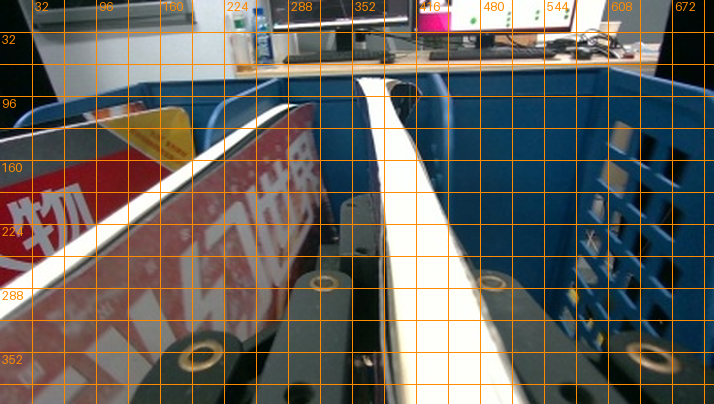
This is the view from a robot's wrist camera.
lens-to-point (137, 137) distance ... 19 centimeters.
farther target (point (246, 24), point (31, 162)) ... Point (246, 24).
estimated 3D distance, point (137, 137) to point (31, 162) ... 5 centimeters.
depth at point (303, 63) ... 145 centimeters.
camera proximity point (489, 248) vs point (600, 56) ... Point (489, 248).
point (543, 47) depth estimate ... 145 centimeters.
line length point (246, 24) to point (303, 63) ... 25 centimeters.
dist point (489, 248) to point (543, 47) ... 154 centimeters.
